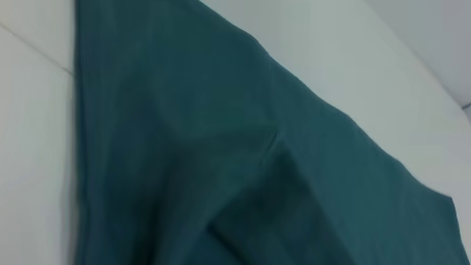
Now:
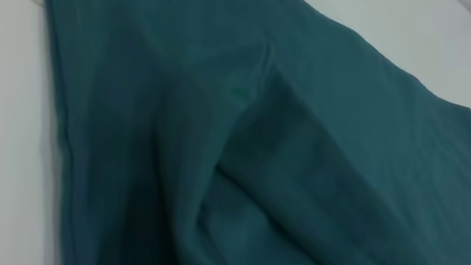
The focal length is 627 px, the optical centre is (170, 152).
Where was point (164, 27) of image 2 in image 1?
[177, 100]
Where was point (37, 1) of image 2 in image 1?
[68, 70]
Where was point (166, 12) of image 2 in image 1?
[180, 87]
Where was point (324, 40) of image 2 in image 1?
[320, 122]
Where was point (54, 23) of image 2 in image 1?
[82, 90]
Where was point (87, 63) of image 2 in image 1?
[107, 129]
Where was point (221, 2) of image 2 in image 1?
[229, 80]
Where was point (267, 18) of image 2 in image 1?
[269, 97]
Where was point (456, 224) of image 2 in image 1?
out of view
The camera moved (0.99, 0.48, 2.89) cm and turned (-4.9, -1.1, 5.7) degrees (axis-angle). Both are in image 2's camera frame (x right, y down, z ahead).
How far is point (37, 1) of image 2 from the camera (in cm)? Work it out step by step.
Match in image 1: (68, 70)
Lens distortion: small
Corrected for the turn = (68, 70) rotated by (4.9, 1.1, -5.7) degrees = (69, 25)
Disparity in x = 69 - 37 = 32 px
Pixels from centre = 69 - 170 = -101 px
Depth = (focal length × move right - pixels from centre × move ahead) / disparity = (627 × 0.99 - (-101) × 2.89) / 32 = (620.73 - (-291.89)) / 32 = 912.62 / 32 = 28.5 cm
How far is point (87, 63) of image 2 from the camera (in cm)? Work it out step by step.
Match in image 1: (107, 129)
Lens distortion: small
Corrected for the turn = (107, 129) rotated by (4.9, 1.1, -5.7) degrees = (114, 81)
Disparity in x = 114 - 87 = 27 px
Pixels from centre = 114 - 170 = -56 px
Depth = (focal length × move right - pixels from centre × move ahead) / disparity = (627 × 0.99 - (-56) × 2.89) / 27 = (620.73 - (-161.84)) / 27 = 782.57 / 27 = 29.0 cm
